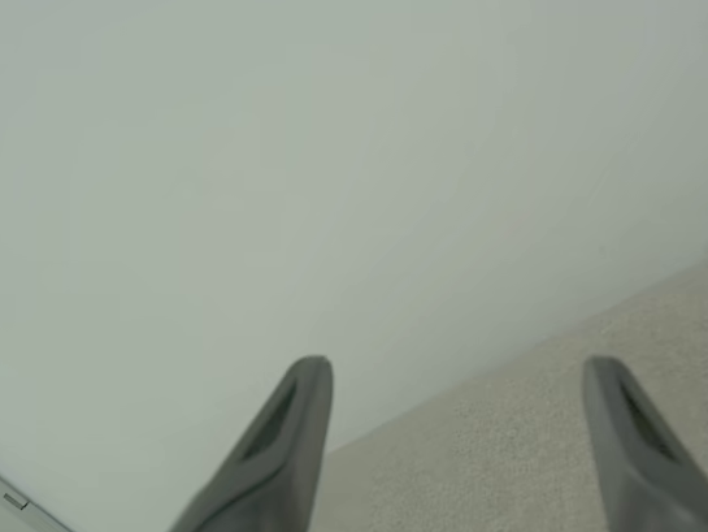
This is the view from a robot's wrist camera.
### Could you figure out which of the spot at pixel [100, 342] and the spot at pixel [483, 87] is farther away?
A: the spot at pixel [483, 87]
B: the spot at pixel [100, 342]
B

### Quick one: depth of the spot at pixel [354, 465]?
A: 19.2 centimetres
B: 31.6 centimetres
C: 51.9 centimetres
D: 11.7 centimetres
C

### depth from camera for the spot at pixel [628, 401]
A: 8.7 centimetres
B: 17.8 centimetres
A

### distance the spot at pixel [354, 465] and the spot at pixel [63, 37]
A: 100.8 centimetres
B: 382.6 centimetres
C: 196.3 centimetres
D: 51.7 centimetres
D

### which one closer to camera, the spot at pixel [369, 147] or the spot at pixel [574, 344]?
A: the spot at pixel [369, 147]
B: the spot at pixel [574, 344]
B

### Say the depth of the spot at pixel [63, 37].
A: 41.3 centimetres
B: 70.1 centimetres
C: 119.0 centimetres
B

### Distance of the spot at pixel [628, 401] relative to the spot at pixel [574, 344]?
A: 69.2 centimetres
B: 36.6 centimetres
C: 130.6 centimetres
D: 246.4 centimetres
B

